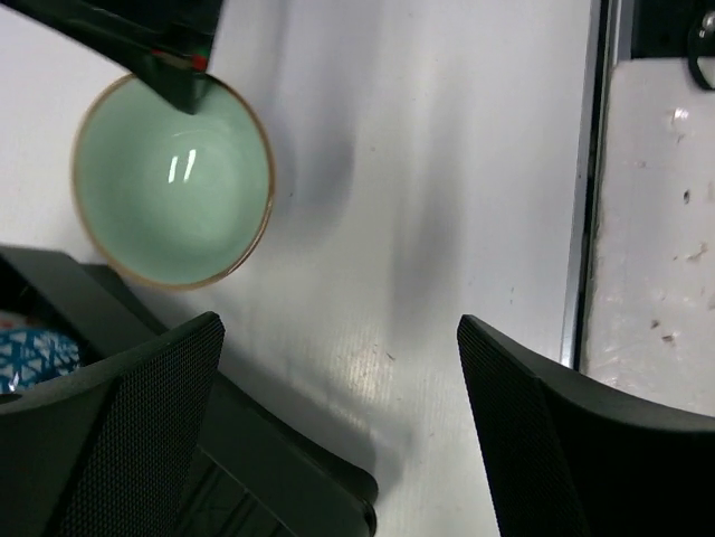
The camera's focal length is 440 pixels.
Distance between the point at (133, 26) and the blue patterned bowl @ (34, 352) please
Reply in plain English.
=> Straight-line distance, the point at (133, 26) to the blue patterned bowl @ (34, 352): 190 millimeters.
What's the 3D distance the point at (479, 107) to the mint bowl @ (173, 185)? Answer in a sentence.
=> distance from the point at (479, 107) to the mint bowl @ (173, 185) is roughly 210 millimeters
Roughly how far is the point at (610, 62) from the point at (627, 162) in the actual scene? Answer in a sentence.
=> Going straight from the point at (610, 62) to the point at (627, 162) covers 68 millimeters.
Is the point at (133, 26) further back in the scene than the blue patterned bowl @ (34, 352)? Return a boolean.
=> false
